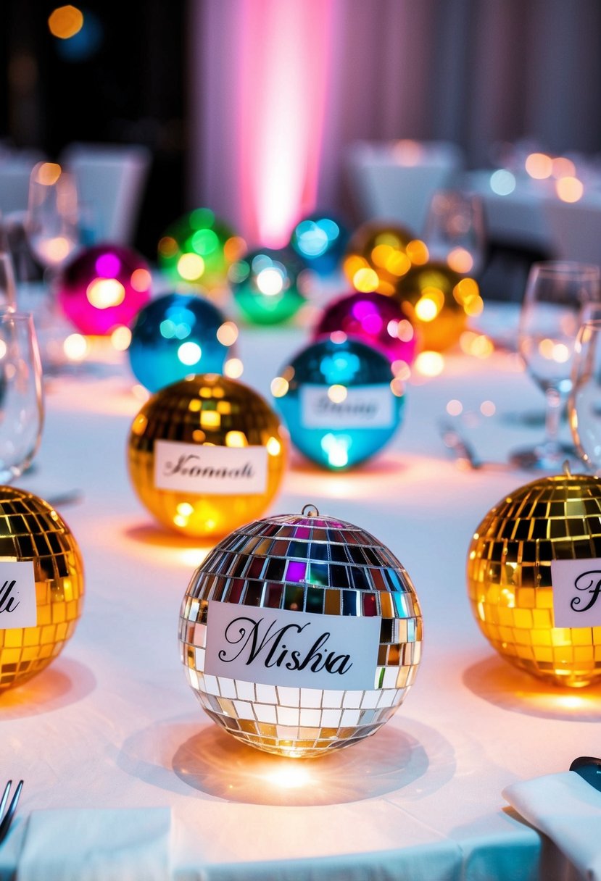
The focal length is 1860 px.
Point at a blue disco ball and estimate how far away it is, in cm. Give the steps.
Position in the image: (338, 402)
Edge pixels: (319, 340), (359, 461)
Size in the image = sqrt((359 - 319)^2 + (461 - 340)^2) = 127 px
Physical size: about 9.3 cm
Distance = focal length * physical size / size in the image = 1860 * 9.3 / 127 = 136.2 cm
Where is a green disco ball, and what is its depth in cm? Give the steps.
Position in the image: (199, 249)
Edge pixels: (159, 251), (245, 247)
Size in the image = sqrt((245 - 159)^2 + (251 - 247)^2) = 86 px
Physical size: about 10.1 cm
Distance = focal length * physical size / size in the image = 1860 * 10.1 / 86 = 218.4 cm
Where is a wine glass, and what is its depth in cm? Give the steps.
Position in the image: (52, 248)
Edge pixels: (48, 372), (52, 162)
Size in the image = sqrt((52 - 48)^2 + (372 - 162)^2) = 210 px
Physical size: about 20.0 cm
Distance = focal length * physical size / size in the image = 1860 * 20.0 / 210 = 177.1 cm
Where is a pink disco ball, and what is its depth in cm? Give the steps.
Position in the image: (371, 324)
Edge pixels: (326, 307), (416, 341)
Size in the image = sqrt((416 - 326)^2 + (341 - 307)^2) = 96 px
Physical size: about 8.2 cm
Distance = focal length * physical size / size in the image = 1860 * 8.2 / 96 = 158.9 cm
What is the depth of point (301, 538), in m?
0.92
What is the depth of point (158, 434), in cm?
118.3
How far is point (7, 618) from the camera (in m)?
0.94
